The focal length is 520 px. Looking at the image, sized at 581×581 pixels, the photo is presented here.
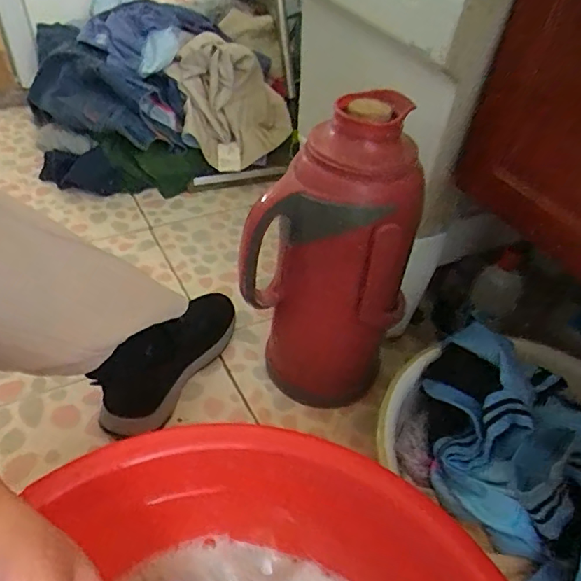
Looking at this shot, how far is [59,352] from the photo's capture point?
1.536ft

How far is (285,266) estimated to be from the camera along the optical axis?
22.19 inches

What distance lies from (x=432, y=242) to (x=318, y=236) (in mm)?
200

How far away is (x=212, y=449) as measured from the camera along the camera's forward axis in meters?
0.447

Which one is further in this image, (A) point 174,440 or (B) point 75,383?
(B) point 75,383

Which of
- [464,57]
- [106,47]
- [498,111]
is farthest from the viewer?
[106,47]

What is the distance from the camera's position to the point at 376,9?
515 mm

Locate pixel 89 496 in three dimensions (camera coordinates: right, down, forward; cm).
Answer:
(-16.4, 16.8, 42.2)

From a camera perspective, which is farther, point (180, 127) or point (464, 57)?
point (180, 127)

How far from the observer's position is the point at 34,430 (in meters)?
0.611

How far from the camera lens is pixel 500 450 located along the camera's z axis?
0.472 metres

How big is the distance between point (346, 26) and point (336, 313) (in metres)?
0.323

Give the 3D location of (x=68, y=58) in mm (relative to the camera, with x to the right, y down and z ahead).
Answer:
(-384, -402, 894)

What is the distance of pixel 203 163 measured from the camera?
3.069ft

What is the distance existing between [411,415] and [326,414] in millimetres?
124

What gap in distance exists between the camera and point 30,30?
100.9 cm

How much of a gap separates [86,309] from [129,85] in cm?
52.8

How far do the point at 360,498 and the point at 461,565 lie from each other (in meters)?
0.088

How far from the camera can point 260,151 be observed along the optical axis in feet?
3.137

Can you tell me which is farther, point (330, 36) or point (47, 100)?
point (47, 100)

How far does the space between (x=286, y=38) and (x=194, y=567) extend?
32.19 inches

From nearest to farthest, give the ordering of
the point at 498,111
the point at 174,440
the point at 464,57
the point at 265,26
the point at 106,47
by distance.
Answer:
the point at 174,440 → the point at 464,57 → the point at 498,111 → the point at 106,47 → the point at 265,26

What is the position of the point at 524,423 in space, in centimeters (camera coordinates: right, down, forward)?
(20.9, 11.9, 46.0)
